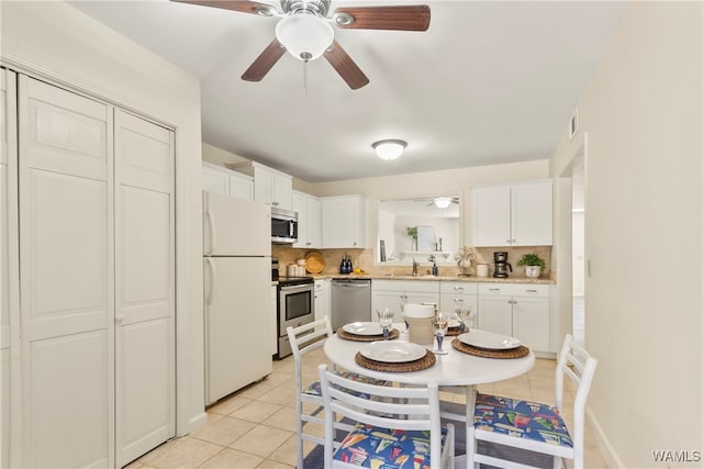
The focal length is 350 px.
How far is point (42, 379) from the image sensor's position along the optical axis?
1663 mm

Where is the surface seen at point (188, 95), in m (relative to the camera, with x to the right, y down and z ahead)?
(-1.12, -0.96, 2.43)

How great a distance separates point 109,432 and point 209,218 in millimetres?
1472

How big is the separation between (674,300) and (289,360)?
3520 mm

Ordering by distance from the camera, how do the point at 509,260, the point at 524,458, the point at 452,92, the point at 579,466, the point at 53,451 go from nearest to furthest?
the point at 579,466
the point at 53,451
the point at 524,458
the point at 452,92
the point at 509,260

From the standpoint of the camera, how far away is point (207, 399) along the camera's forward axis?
2.71 m

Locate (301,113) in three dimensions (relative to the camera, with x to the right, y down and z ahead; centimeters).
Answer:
(-43, -104, 306)

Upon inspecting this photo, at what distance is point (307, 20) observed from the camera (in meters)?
1.54

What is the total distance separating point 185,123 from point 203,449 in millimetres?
2114

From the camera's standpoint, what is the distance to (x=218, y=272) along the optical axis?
2.80 metres

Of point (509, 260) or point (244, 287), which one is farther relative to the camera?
point (509, 260)

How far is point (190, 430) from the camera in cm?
239

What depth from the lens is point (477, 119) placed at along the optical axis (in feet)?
10.5

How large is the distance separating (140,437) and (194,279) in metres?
0.98

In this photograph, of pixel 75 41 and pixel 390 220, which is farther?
pixel 390 220

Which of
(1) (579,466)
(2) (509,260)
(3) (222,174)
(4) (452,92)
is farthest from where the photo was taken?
(2) (509,260)

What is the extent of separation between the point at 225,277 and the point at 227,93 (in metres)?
1.43

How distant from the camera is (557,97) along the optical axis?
2.73 m

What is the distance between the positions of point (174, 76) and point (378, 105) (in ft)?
4.94

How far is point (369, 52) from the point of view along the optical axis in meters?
2.12

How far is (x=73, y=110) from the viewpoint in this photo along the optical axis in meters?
1.81

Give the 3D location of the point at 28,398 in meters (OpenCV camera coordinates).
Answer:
(-1.47, 0.74, 1.61)

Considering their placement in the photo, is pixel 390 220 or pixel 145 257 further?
pixel 390 220
